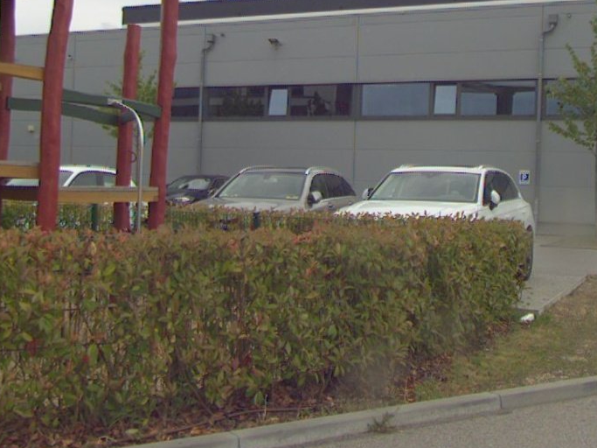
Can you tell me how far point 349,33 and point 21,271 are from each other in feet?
83.9

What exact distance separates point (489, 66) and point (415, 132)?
10.1ft

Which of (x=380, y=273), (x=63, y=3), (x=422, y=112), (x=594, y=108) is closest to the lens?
(x=380, y=273)

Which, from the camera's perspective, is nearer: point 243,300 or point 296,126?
point 243,300

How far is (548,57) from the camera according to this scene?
1029 inches

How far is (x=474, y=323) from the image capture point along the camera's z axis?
8.52m

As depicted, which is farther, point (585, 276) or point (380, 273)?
point (585, 276)

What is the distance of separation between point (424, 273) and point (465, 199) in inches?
184

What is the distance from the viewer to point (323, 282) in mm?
5658

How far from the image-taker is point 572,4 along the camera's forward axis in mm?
25851

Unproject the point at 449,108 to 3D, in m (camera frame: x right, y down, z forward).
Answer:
(4.82, -3.58, 27.56)

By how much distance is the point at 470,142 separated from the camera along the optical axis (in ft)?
89.2

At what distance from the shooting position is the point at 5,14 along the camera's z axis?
8.43 m

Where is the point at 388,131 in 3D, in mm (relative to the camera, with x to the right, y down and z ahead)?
(2956, -2935, 28329)

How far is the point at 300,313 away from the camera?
5.36 meters

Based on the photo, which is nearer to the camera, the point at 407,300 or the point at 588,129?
the point at 407,300

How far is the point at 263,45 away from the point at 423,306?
81.1ft

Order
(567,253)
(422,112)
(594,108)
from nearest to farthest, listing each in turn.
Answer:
1. (567,253)
2. (594,108)
3. (422,112)

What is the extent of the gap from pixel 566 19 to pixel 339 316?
74.8ft

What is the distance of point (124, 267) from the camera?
4707mm

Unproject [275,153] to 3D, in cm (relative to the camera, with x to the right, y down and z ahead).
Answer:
(-83, -239, 3006)

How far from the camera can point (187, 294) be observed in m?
4.83

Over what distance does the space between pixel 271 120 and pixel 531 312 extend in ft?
70.5
